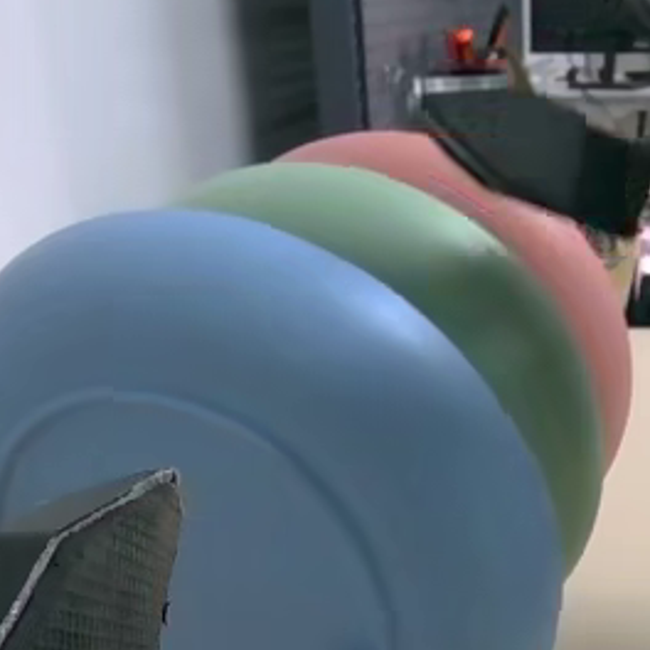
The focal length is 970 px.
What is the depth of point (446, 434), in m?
0.219
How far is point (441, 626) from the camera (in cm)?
23.1
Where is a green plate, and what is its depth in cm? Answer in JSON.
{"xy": [375, 222], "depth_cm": 28.0}
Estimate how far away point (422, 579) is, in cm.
22.6
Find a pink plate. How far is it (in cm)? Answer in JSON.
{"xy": [535, 235], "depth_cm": 33.9}
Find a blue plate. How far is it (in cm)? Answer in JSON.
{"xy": [370, 530], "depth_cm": 22.2}
